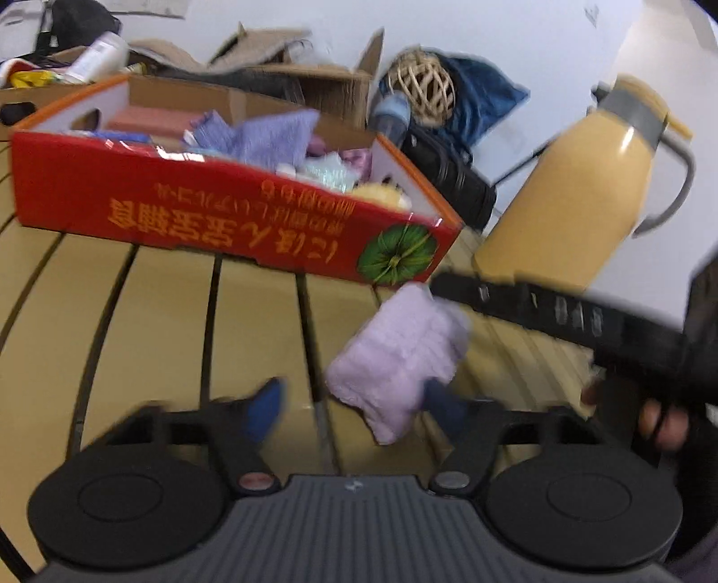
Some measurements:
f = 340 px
From the camera's point of view, is the point at (286, 200) or the point at (512, 269) farther away? Format: JSON
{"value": "point at (512, 269)"}

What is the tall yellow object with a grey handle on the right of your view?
It looks like a jug or thermal pitcher.

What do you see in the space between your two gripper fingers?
A crumpled, pale purple cloth

Which has more distance from the camera: the lilac cloth at pixel (400, 354) or the point at (441, 152)? Format: JSON
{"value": "point at (441, 152)"}

Find the depth of the point at (279, 254). Use inches. Format: JSON
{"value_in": 8.4}

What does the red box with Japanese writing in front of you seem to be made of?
Cardboard

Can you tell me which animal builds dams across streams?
The beaver

Guess how far the point at (564, 194) is from the lens. Use inches. Format: JSON
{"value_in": 10.9}

